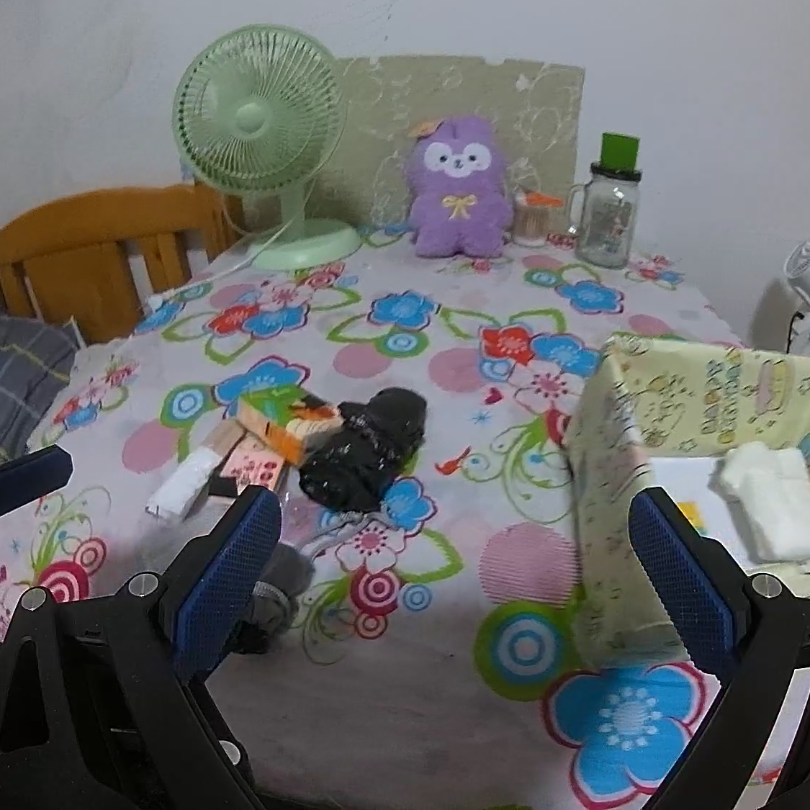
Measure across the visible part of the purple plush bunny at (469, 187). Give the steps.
Physical span ≈ 12.6 cm
Edges: (411, 191), (503, 185)
Apparent span = √((503 - 411)² + (191 - 185)²) = 92 px
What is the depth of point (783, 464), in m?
0.237
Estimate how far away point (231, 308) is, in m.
0.468
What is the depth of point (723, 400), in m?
0.247
